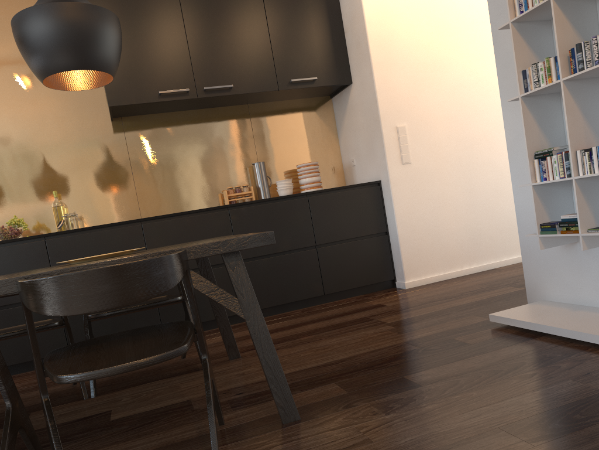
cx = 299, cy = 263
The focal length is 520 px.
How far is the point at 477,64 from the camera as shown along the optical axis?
14.0 feet

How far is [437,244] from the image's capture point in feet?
13.8

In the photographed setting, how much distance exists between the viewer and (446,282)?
4132 millimetres

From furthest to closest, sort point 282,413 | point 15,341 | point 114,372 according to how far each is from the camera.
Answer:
1. point 15,341
2. point 282,413
3. point 114,372

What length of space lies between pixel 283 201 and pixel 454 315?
5.25 feet

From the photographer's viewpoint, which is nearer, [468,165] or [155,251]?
[155,251]

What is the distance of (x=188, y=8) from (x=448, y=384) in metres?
3.39

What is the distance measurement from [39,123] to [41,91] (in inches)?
9.9

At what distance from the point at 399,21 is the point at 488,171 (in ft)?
4.62

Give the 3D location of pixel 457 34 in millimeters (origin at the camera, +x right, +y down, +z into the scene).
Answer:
(1285, -1863, 4202)

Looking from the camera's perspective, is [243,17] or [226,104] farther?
[226,104]

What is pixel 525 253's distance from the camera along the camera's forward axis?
280cm

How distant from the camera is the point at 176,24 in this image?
3.89 metres

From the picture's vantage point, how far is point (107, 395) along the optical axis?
8.49ft

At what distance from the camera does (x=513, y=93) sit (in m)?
2.66

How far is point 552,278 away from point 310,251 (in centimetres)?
184

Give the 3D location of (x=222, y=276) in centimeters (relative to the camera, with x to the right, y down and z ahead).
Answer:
(-57, 9, 383)

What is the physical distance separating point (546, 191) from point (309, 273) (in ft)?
6.57

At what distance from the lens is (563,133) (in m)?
2.40

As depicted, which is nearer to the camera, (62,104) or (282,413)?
(282,413)

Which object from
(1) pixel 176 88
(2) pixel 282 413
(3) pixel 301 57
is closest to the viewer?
(2) pixel 282 413

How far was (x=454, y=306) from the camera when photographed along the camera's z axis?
321 cm

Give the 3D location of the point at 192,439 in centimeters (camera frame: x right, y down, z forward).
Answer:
(-38, 62, 184)
